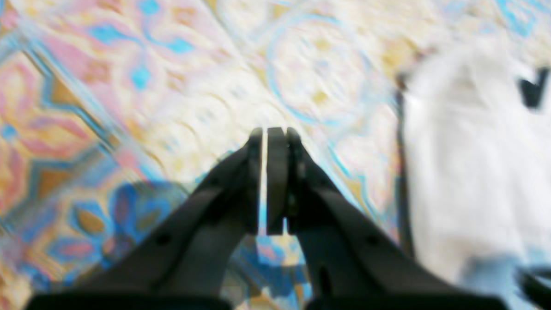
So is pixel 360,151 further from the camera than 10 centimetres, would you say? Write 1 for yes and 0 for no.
1

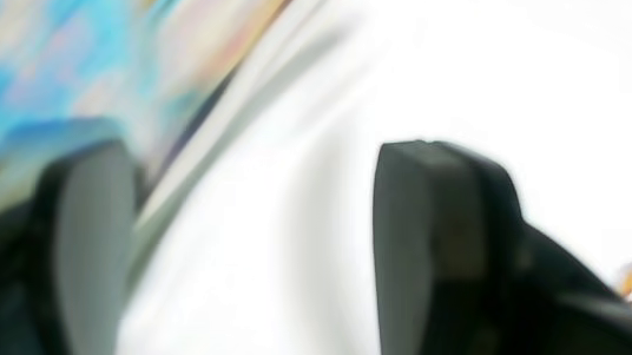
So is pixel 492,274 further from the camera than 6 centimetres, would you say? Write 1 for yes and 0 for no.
1

